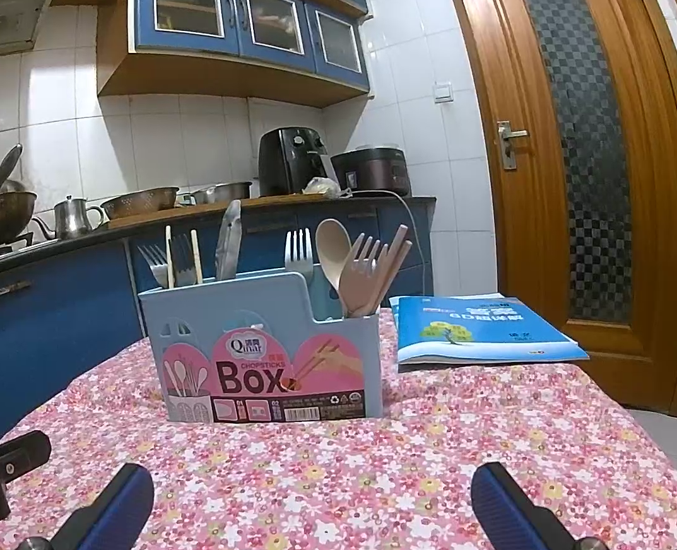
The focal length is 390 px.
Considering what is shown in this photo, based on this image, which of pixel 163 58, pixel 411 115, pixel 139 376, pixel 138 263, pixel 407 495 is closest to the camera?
pixel 407 495

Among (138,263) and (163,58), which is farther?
(163,58)

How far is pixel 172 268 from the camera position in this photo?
34.3 cm

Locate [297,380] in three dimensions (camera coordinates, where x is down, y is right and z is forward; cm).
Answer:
(7.7, -3.0, 27.3)

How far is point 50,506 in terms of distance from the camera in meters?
0.166

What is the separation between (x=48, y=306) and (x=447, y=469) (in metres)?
0.688

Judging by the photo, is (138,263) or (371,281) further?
(138,263)

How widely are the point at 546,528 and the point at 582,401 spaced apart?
238mm

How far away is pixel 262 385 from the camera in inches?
10.84

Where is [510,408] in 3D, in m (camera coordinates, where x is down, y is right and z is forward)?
(0.094, 0.132, 0.258)

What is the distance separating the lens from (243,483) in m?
0.201

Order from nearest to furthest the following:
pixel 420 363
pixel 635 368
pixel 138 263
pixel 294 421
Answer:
pixel 294 421 → pixel 420 363 → pixel 138 263 → pixel 635 368

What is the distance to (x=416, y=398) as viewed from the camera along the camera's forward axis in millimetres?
318

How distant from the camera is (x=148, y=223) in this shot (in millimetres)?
700

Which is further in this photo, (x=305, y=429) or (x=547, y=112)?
(x=547, y=112)

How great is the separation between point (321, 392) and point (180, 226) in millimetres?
622

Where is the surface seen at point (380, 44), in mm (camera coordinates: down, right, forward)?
(-1111, 214, 1603)

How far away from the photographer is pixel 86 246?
2.003 feet

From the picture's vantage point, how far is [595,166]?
3.681ft

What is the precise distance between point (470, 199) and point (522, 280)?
40.0 cm

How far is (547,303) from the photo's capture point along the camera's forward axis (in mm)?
1291

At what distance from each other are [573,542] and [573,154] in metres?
1.447

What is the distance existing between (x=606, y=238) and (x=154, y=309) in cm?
141.0
